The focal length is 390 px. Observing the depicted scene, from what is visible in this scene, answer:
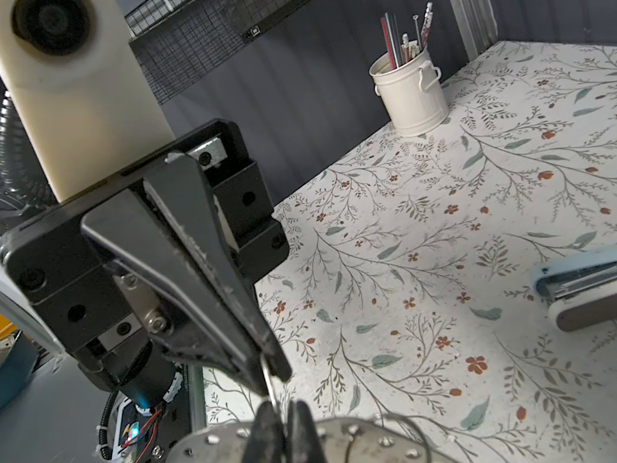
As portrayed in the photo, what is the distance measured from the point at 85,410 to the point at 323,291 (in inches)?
15.96

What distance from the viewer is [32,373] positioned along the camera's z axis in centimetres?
76.8

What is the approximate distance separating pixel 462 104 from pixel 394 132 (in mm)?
118

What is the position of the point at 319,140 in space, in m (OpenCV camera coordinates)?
(0.019, -0.173, 0.780)

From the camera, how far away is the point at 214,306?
0.105m

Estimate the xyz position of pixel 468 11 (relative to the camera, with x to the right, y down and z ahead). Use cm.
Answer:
(31.3, -40.6, 76.0)

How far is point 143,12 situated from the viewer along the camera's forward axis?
23.08 inches

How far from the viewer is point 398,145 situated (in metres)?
0.669

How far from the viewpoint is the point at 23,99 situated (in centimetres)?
11.2

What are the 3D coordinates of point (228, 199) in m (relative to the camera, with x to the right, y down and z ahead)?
(-0.036, -0.014, 0.172)

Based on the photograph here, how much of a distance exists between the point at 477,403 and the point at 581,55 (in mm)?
518

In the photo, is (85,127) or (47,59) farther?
(85,127)

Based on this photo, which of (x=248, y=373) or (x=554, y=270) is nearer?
(x=248, y=373)

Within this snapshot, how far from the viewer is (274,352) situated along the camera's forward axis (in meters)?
0.099

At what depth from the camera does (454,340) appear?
1.252ft

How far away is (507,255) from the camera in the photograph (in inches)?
16.31

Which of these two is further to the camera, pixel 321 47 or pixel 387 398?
pixel 321 47

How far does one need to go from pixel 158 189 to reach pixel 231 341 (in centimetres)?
6.1

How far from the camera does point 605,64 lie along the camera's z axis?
0.540 metres

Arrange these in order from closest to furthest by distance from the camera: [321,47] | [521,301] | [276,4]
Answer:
1. [521,301]
2. [276,4]
3. [321,47]

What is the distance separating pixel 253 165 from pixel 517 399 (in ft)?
0.919

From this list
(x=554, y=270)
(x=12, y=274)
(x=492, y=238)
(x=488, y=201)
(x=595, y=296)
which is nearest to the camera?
(x=12, y=274)

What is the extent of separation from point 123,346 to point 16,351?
2.482ft
